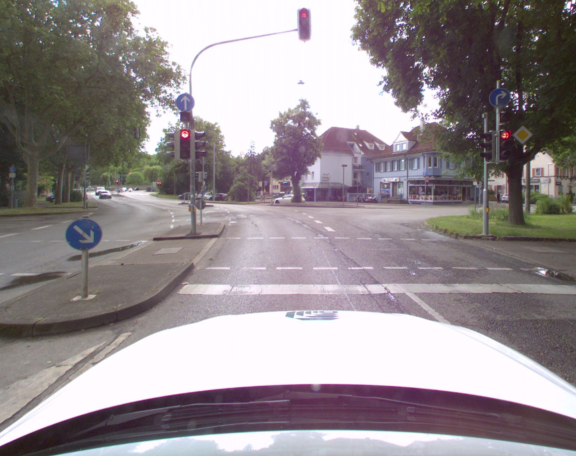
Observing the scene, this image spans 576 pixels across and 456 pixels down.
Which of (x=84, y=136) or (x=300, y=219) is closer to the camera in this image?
(x=300, y=219)

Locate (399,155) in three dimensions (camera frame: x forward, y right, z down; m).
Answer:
(46.40, 16.83, -10.74)

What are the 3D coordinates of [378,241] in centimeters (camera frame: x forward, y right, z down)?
(964, 276, 37)

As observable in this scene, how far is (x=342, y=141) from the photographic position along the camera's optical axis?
193 feet

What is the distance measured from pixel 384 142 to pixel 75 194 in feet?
174

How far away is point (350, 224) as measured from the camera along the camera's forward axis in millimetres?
14764

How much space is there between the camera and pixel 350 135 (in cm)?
6110

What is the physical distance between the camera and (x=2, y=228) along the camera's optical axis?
15302mm

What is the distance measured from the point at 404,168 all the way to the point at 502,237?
39.0 m

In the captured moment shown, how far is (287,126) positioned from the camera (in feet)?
107

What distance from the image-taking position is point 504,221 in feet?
47.8

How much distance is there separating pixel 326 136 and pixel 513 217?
47424mm

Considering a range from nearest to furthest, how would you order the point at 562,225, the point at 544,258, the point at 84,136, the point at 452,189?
1. the point at 544,258
2. the point at 562,225
3. the point at 84,136
4. the point at 452,189

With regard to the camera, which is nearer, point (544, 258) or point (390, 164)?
point (544, 258)

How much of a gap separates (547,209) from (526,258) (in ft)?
74.1

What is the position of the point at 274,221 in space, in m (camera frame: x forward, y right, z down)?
(16.30, -0.60, -0.40)

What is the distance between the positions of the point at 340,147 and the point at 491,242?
5020 cm

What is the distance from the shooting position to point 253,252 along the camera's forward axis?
8.04 metres

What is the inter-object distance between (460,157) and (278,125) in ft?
79.6

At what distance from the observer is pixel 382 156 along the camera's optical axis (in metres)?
50.2

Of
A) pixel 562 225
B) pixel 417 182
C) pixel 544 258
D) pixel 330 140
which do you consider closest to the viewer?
pixel 544 258

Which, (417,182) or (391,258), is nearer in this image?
(391,258)

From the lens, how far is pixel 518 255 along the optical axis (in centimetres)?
750
